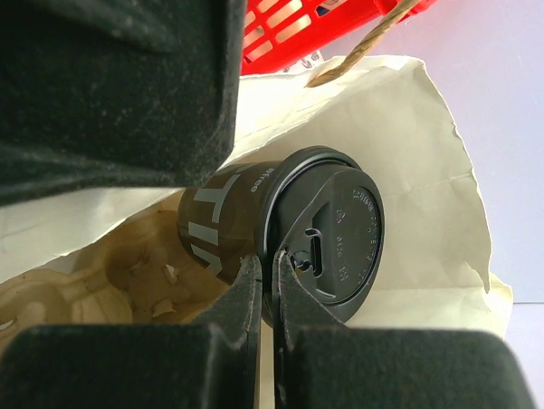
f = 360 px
What's the range from the camera to point <520, 115>?
A) 0.508 meters B) 1.093 meters
A) 0.508 meters
Judging from the image, how far is point <520, 115> from point <37, 320>?
A) 0.623 meters B) 0.306 meters
A) 0.623 meters
How far away from the viewer does point <443, 237> sit?
A) 0.170 meters B) 0.243 meters C) 0.496 meters D) 0.347 meters
A) 0.170 meters
What distance separates point <521, 157> from the camera?
A) 0.270 meters B) 0.535 meters
B) 0.535 meters
Given point <449, 17> and point <37, 320>, return the one closer to the camera.
A) point <449, 17> B) point <37, 320>
B) point <37, 320>
What's the depth to point <441, 176>?
A) 0.162 meters B) 0.795 meters C) 0.468 meters D) 0.275 meters
A) 0.162 meters
For the log: distance between point <521, 157> and point <441, 176>?
A) 0.305 meters B) 1.204 meters C) 0.482 meters D) 0.762 meters
C) 0.482 meters
Quick check: how far is point <449, 17> from point <97, 316>?
A) 0.293 meters B) 0.560 meters C) 0.154 meters
B) 0.560 meters
